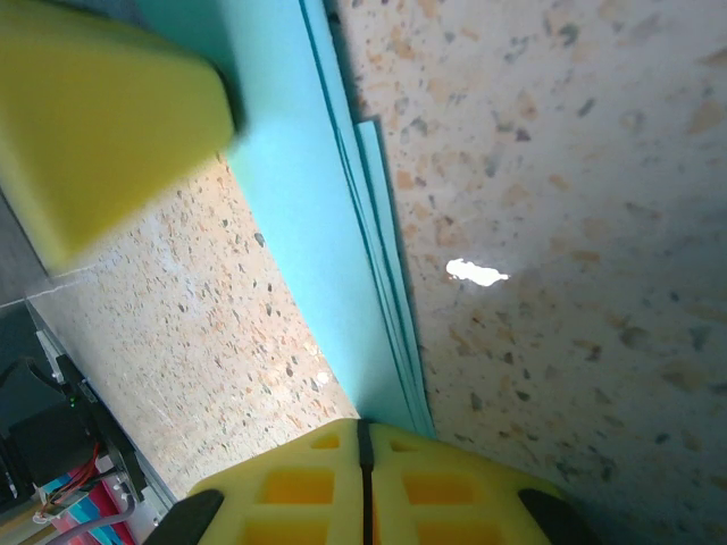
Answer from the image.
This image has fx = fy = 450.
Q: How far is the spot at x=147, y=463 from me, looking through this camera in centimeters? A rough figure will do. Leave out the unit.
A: 35
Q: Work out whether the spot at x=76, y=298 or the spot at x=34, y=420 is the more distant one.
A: spot at x=34, y=420
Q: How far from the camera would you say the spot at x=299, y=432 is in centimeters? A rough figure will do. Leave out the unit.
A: 12
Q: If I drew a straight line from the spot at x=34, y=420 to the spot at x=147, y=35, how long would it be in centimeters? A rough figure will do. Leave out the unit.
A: 45
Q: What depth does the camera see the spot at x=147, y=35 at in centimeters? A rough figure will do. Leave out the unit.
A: 8
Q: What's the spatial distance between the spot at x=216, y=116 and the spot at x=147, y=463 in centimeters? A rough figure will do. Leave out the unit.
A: 36
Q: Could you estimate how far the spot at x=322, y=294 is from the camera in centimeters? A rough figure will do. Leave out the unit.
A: 9
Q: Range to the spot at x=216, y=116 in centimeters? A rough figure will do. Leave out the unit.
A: 8
